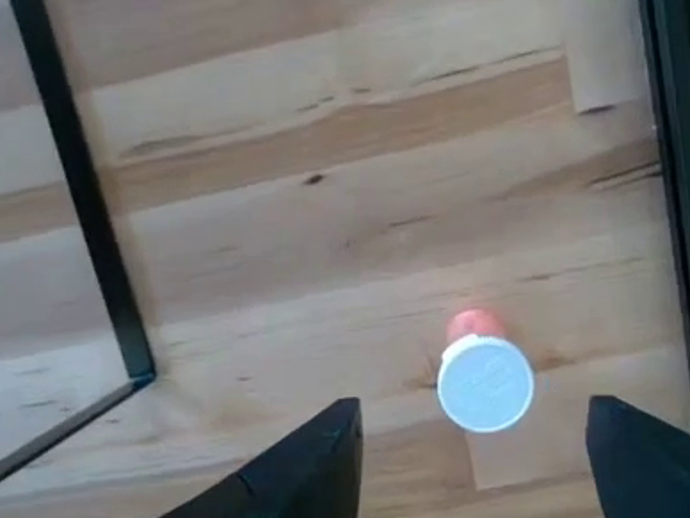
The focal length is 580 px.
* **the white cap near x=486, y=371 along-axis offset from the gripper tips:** 48 mm
